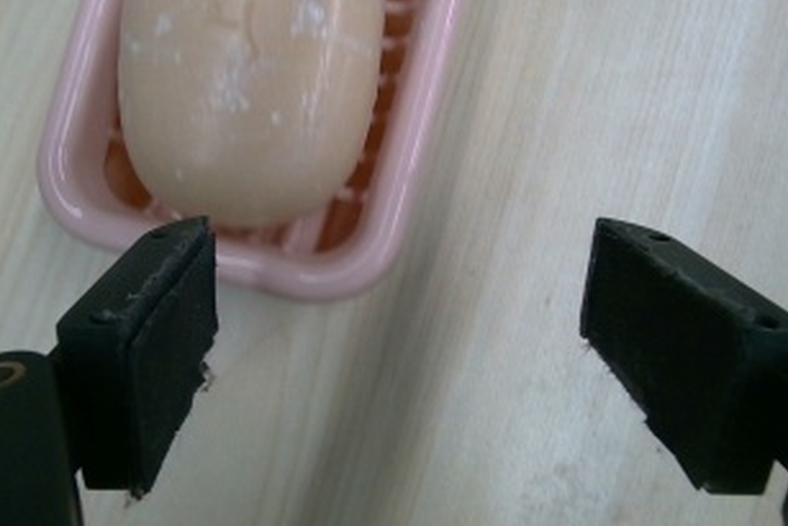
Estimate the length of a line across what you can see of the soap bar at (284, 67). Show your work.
Actual size ≈ 5.5 cm
Edge pixels: (119, 67), (378, 67)
Size in the image = 378 - 119 = 259 px
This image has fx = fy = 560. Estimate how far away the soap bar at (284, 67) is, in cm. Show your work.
Depth = focal length * actual size / size in the image = 560 * 5.5 / 259 = 11.9 cm
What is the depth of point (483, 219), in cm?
15.1
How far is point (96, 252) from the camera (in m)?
0.155
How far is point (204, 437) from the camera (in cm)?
14.9
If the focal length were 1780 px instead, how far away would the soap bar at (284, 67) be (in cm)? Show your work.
Depth = focal length * actual size / size in the image = 1780 * 5.5 / 259 = 37.8 cm
